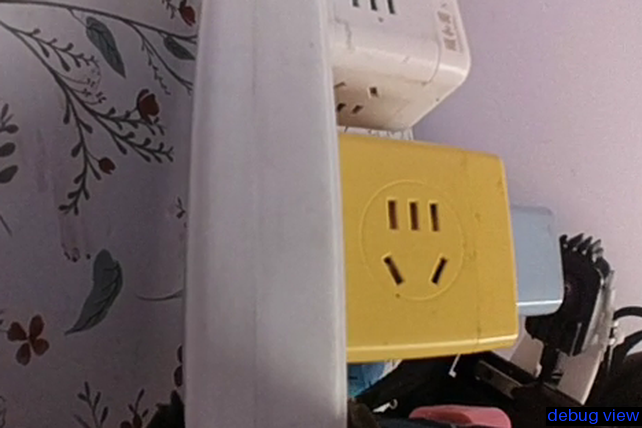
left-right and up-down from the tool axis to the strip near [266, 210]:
right by 0.00 m and up by 0.05 m
